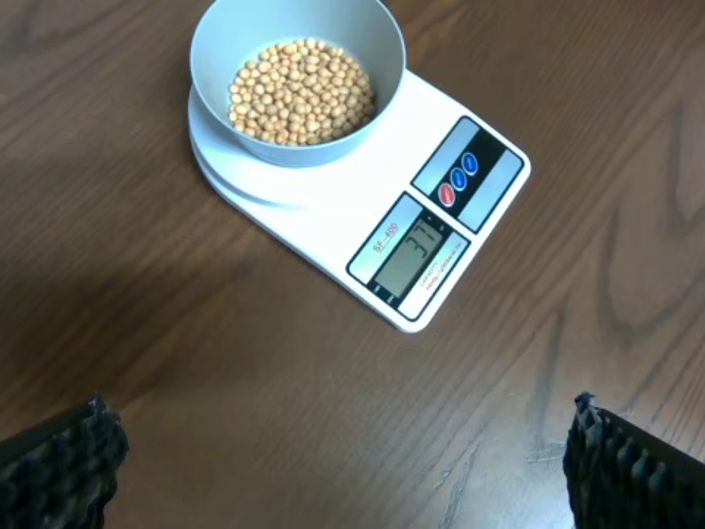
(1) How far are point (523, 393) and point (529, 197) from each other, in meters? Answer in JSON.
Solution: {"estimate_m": 0.137}
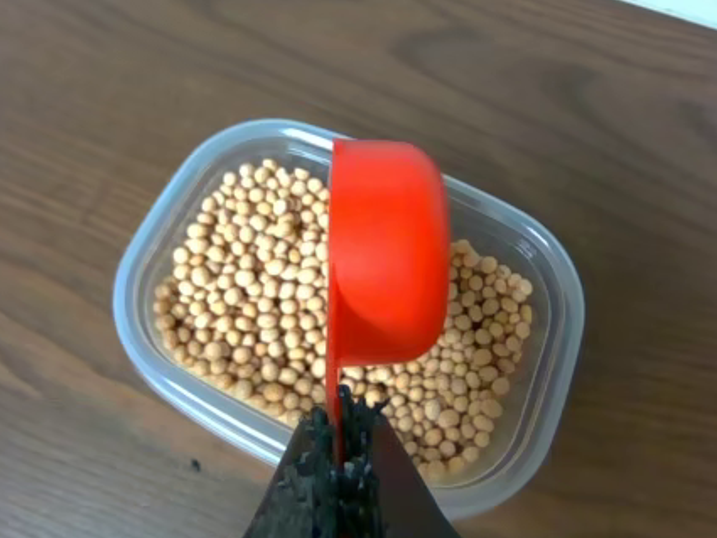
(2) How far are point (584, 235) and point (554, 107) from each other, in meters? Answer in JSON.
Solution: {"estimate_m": 0.083}
